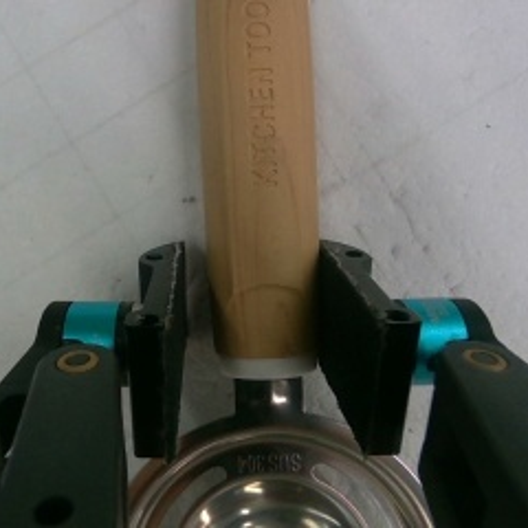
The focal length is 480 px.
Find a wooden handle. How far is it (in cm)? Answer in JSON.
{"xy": [254, 31], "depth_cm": 8.2}
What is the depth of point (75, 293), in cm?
10.4
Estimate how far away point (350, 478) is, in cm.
8.3
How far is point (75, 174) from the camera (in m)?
0.103
